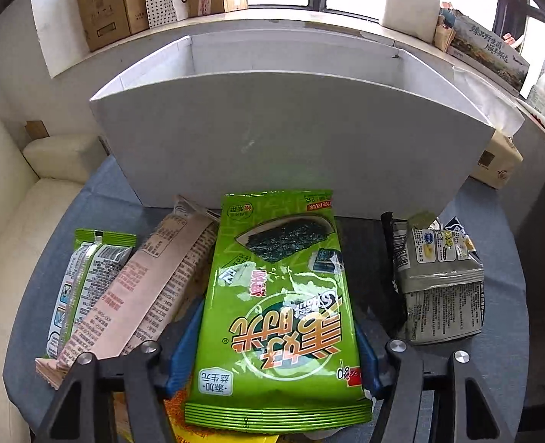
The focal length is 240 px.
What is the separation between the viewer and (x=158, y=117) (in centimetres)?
12.5

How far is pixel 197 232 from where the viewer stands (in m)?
0.148

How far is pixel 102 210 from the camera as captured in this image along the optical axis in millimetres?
204

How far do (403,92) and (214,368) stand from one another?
161mm

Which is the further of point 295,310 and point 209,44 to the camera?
point 209,44

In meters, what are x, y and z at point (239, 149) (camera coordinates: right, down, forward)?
(-0.021, -0.047, 0.146)

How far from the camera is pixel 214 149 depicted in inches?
5.79

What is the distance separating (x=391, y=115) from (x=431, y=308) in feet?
0.402

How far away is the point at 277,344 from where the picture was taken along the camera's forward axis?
0.268 ft

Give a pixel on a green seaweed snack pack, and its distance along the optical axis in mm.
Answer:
(279, 311), 92 mm

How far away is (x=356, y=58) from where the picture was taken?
0.239m

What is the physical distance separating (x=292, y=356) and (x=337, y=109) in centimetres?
12.3

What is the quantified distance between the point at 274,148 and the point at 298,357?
0.388 feet

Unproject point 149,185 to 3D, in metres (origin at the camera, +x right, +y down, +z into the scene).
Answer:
(-0.104, -0.032, 0.179)

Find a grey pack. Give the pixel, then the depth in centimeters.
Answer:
(440, 276), 12.3 centimeters

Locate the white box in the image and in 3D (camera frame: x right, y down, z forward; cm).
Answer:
[291,146], at (1.2, -4.7, 14.2)

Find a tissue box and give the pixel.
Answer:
[497, 162]

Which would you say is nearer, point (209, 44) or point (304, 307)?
point (304, 307)

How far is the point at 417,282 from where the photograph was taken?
0.123 m

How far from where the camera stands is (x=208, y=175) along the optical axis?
168 mm

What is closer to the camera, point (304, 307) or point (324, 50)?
point (304, 307)
